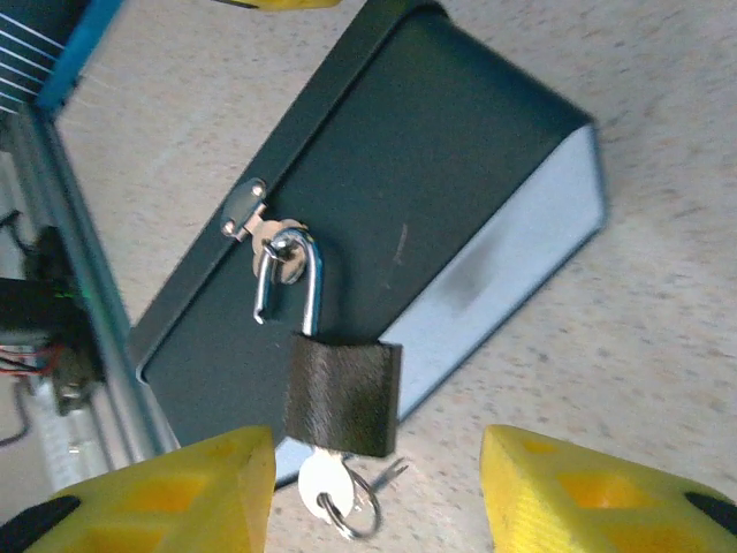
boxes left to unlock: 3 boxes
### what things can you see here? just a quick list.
dark box, metal latch, padlock, keys on a ring, yellow gripper fingers, metal frame, some wires

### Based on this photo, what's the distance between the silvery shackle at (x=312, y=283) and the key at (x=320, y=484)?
2.1 inches

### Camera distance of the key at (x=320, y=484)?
4.8 inches

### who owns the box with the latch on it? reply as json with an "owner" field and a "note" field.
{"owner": null, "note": "can't tell who owns the box from a photo"}

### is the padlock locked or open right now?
it's open, with its shackle popped out of the body.

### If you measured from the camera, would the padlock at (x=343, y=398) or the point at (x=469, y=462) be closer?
the padlock at (x=343, y=398)

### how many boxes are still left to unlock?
3 boxes

